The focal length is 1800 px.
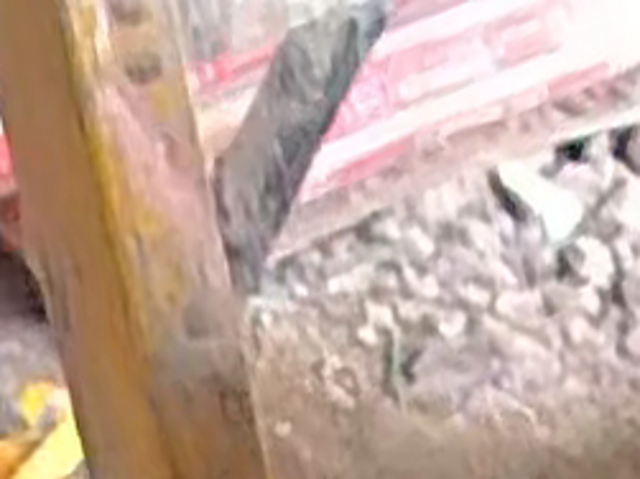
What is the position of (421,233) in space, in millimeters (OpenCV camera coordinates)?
(67, -4, 1182)

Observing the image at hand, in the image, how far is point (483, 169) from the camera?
1.215 metres

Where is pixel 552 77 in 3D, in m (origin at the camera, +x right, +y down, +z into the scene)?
(0.159, -0.111, 1.226)

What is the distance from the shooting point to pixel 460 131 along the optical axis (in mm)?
1204

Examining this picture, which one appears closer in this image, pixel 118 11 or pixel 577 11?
pixel 118 11

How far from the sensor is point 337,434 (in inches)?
40.47

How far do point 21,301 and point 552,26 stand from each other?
0.418m

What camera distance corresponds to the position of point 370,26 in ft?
1.522

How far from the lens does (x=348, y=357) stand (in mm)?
1096

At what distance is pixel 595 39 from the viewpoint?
1.241 metres

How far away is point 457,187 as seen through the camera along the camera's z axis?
3.963 ft

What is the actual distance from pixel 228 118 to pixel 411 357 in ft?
2.133

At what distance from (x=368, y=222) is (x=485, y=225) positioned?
0.276 feet

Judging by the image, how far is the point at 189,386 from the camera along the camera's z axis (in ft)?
1.514

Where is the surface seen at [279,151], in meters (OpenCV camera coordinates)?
(-0.010, -0.022, 0.456)

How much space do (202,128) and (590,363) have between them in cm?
66.1

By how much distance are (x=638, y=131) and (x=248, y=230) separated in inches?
32.61

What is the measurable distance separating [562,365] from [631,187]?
21.0cm

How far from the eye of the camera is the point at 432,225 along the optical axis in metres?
1.188
